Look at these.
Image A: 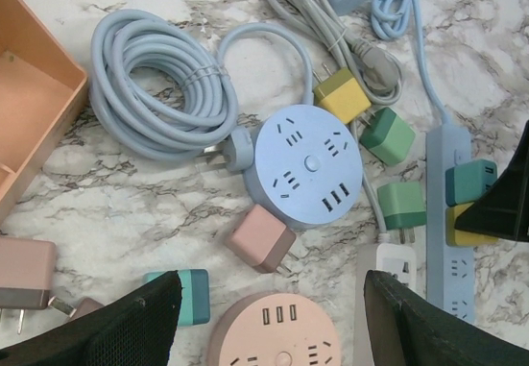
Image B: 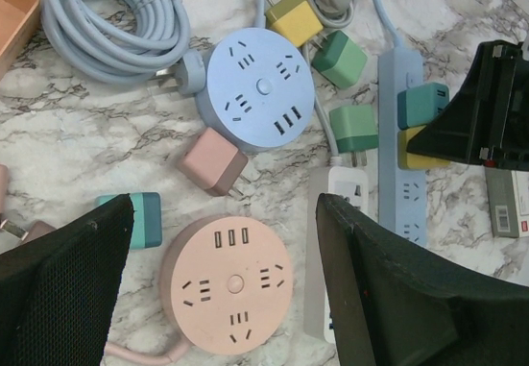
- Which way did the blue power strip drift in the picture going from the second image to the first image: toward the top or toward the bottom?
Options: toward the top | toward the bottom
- toward the bottom
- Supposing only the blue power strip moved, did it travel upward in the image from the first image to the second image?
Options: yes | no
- yes
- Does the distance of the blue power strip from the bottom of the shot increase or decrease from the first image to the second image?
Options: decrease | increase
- increase
